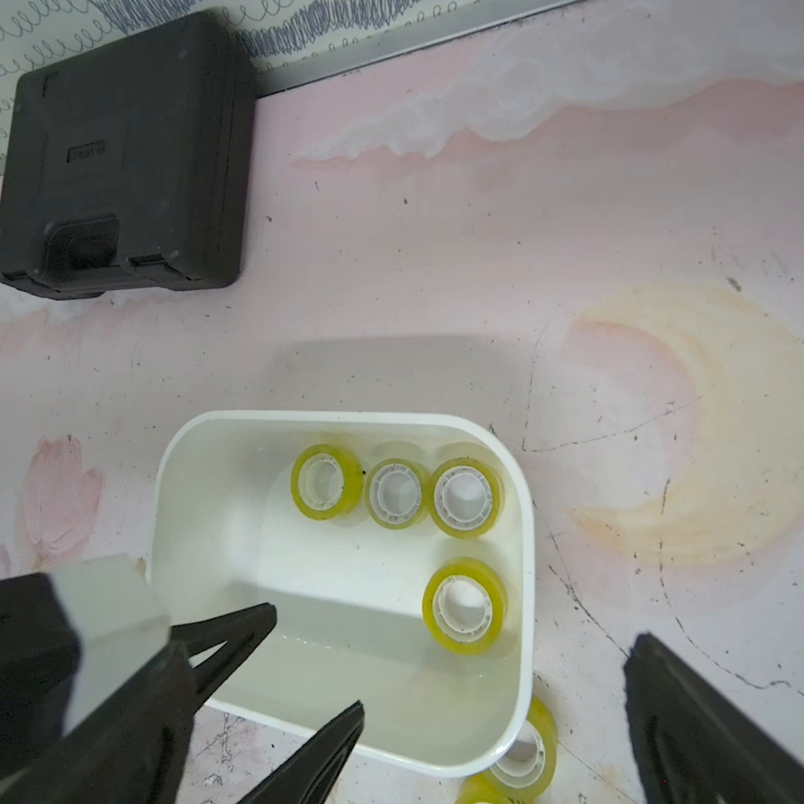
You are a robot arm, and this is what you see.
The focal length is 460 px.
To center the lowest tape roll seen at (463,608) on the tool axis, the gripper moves 3.6cm to the right and 14.9cm down.
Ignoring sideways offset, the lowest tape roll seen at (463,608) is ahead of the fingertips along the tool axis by 14.3cm.
